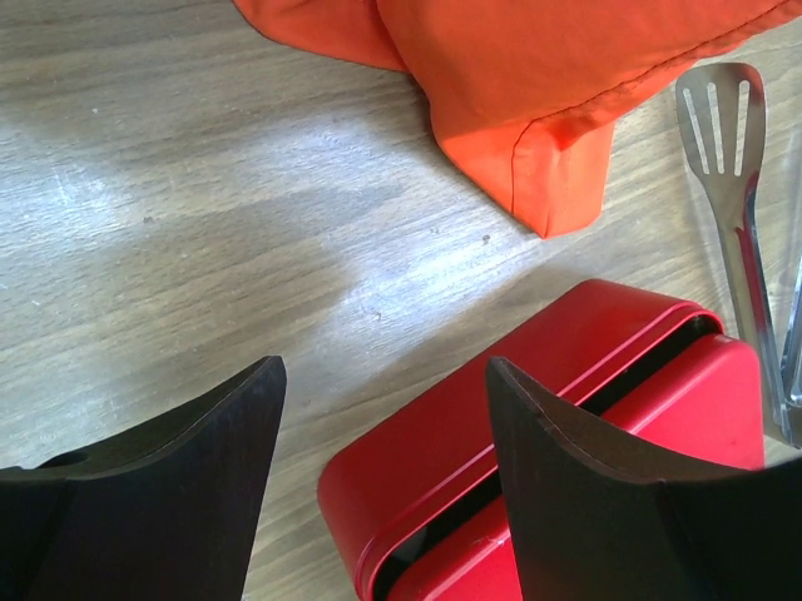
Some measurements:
sideways offset of the garment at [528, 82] from fingertips = right by 41mm
the red box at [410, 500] from gripper fingertips = 56mm
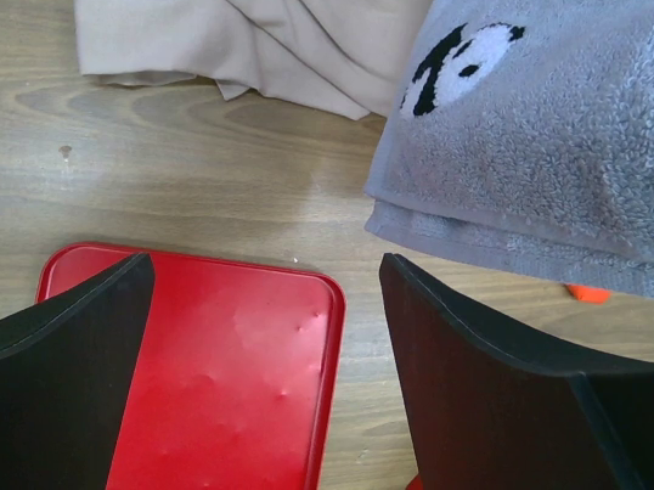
sideways offset of the beige cloth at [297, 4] from fingertips = right by 14mm
the grey towel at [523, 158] from gripper fingertips = 80mm
